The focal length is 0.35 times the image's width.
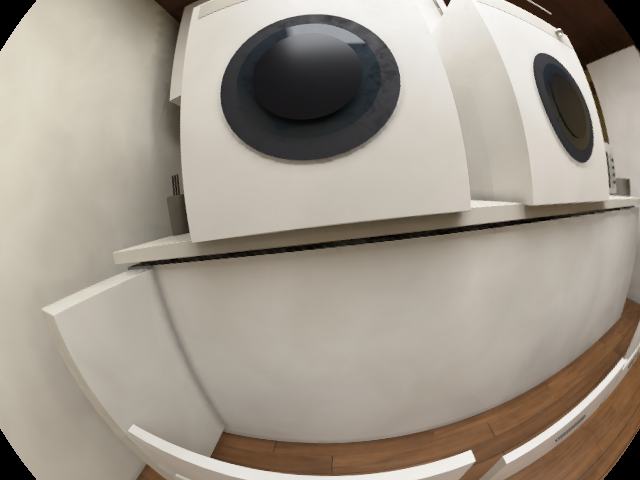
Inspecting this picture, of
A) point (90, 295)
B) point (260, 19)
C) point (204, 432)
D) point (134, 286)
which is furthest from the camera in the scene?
point (204, 432)

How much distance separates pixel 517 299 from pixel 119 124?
177.6 cm

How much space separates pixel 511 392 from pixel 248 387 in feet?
3.816

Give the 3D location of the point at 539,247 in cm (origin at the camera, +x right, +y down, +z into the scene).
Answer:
(71.6, 2.4, 47.9)

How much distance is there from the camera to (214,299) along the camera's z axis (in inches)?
23.00

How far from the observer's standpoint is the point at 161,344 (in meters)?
0.550

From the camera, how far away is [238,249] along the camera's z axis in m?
0.518

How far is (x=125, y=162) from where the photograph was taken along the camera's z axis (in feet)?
2.415

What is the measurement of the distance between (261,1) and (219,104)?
14.23 inches

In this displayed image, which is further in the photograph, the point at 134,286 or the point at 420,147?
the point at 134,286

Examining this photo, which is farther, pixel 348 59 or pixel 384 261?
pixel 384 261

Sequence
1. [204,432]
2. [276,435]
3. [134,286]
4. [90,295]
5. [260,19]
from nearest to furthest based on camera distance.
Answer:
[90,295] < [260,19] < [134,286] < [204,432] < [276,435]

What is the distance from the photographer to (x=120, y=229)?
72.0 centimetres

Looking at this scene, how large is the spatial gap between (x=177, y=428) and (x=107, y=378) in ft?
1.127

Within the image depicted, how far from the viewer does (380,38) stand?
36.1 cm

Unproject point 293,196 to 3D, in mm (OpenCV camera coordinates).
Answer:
(-54, -88, 446)

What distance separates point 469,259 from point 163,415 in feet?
3.437

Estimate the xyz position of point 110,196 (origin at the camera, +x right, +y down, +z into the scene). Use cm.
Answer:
(-91.4, -19.0, 66.0)

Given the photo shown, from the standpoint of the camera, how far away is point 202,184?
456 millimetres

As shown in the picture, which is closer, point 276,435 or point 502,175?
point 502,175

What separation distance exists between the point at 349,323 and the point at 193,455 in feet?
1.689

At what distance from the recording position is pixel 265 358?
1.996ft

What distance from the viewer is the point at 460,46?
0.474 meters
